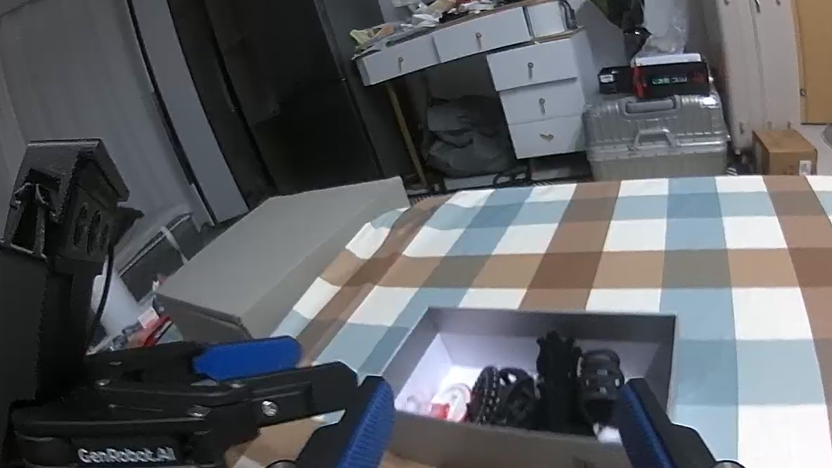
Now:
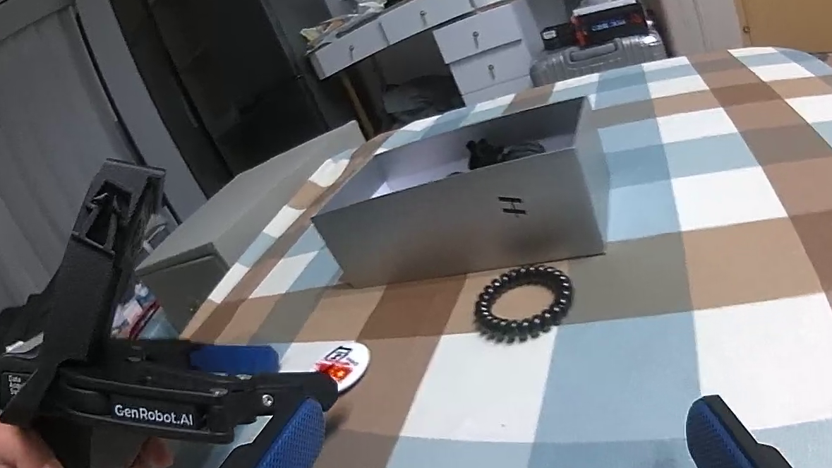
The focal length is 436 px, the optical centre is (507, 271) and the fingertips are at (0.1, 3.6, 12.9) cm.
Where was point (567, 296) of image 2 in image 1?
out of view
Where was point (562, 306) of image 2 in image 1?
out of view
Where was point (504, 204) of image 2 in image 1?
[576, 461]
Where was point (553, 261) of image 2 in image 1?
out of view
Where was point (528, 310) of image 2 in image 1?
out of view
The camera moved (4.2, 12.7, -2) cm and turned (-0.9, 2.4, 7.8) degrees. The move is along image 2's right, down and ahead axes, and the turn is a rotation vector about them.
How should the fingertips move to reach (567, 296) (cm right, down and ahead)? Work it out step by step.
Match in image 1: out of view, so can't triangulate
Estimated depth ≈ 21.1 cm
Right of the camera = (x - centre x) × depth / focal length = (567 - 507) × 21.1 / 436 = 2.9 cm
Down from the camera = (y - centre y) × depth / focal length = (296 - 271) × 21.1 / 436 = 1.2 cm
From the fingertips = (right, down, depth) - fingertips = (2.9, 1.2, 21.1) - (0.1, 3.6, 12.9) = (2.8, -2.4, 8.2) cm
If I closed now, would that point be between the fingertips? no
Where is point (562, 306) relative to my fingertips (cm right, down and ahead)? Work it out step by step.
Match in image 1: out of view, so can't triangulate
Estimated depth ≈ 20.7 cm
Right of the camera = (x - centre x) × depth / focal length = (562 - 507) × 20.7 / 436 = 2.6 cm
Down from the camera = (y - centre y) × depth / focal length = (306 - 271) × 20.7 / 436 = 1.7 cm
From the fingertips = (right, down, depth) - fingertips = (2.6, 1.7, 20.7) - (0.1, 3.6, 12.9) = (2.5, -1.9, 7.8) cm
If I closed now, would that point be between the fingertips? no
